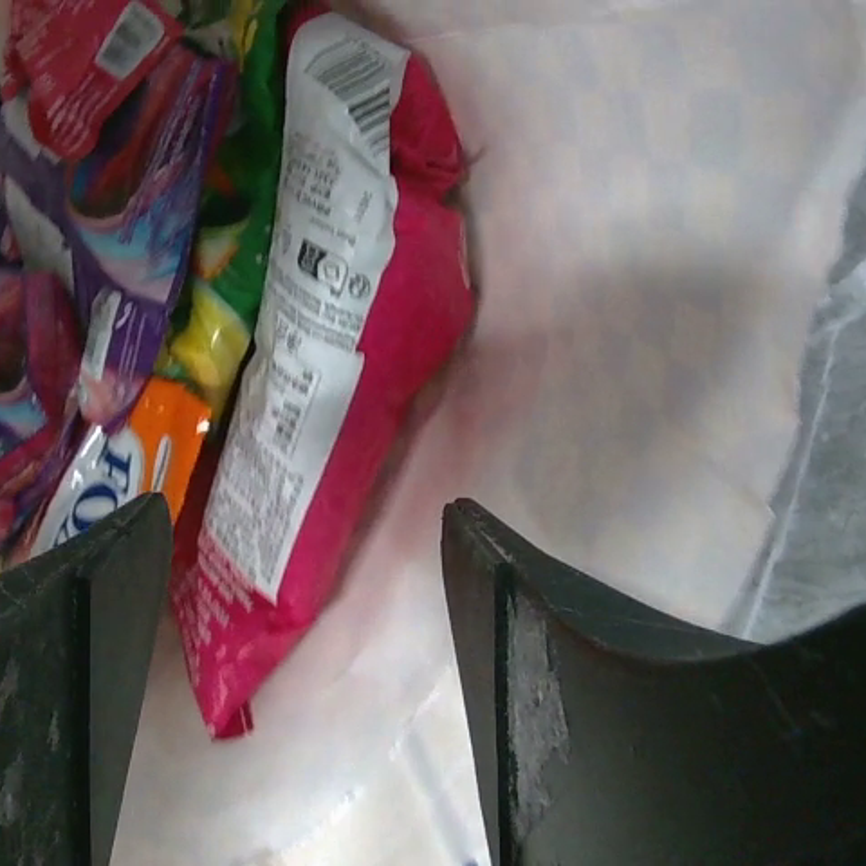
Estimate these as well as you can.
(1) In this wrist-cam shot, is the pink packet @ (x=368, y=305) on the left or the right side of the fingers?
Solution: Pretty sure it's right.
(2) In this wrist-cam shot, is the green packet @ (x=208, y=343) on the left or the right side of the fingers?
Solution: Pretty sure it's left.
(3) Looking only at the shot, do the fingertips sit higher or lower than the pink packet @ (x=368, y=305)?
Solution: In the shot, the fingertips appear lower than the pink packet @ (x=368, y=305).
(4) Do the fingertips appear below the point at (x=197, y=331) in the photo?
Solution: Yes.
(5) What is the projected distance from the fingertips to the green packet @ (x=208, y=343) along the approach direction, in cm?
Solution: Looks like 9.4 centimetres.
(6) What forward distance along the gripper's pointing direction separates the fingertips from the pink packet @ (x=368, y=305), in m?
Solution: 0.071 metres forward.
